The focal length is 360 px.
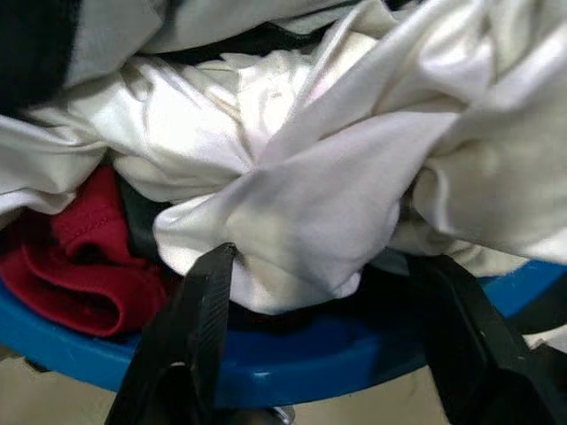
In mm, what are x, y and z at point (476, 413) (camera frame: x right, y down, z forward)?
(39, 41, 72)

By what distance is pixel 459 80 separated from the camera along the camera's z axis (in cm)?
7.0

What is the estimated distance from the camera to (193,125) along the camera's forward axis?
4.40 inches

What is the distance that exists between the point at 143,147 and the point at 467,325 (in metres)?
0.101

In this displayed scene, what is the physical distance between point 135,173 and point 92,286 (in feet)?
0.133

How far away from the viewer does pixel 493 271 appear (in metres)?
0.106

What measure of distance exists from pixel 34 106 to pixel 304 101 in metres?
0.081

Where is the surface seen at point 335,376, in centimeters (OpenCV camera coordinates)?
(1.6, 5.1, 10.9)

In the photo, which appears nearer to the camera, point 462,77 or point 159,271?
point 462,77

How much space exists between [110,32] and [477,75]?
0.294ft

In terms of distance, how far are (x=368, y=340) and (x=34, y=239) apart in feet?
0.388

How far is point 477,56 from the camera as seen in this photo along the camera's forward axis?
0.227ft

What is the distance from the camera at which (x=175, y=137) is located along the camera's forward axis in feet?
0.362

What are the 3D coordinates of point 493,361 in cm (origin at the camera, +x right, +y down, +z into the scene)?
(3.9, 2.9, 6.7)

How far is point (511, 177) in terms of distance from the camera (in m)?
0.070

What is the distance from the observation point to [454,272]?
0.084 meters

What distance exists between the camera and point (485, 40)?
6.9 cm

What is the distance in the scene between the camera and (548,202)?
0.069 meters

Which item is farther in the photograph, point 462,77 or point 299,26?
point 299,26

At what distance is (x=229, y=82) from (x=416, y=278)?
88 millimetres
